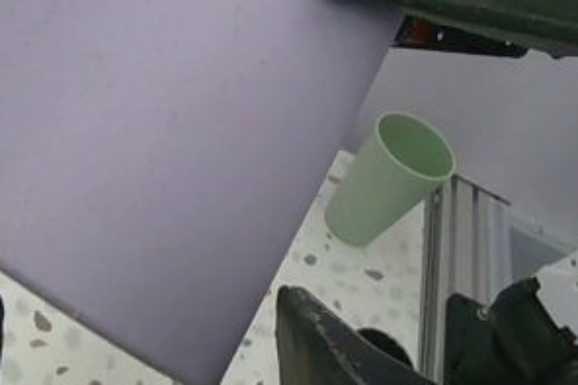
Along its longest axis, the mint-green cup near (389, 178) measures 14 centimeters.
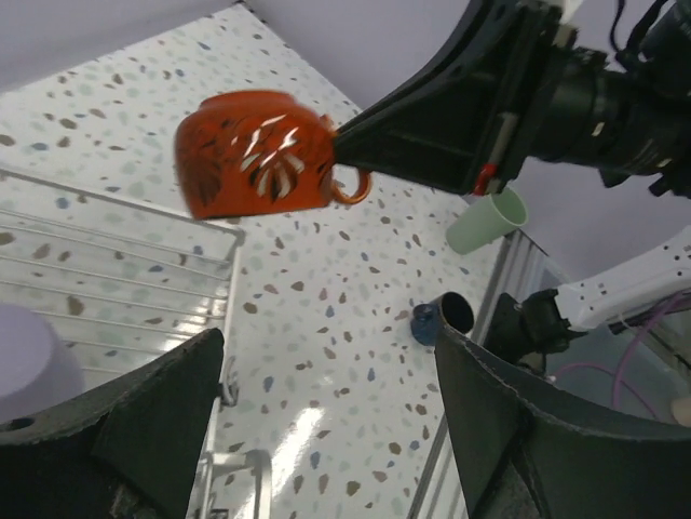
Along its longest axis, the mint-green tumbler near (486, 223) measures 14 centimeters.
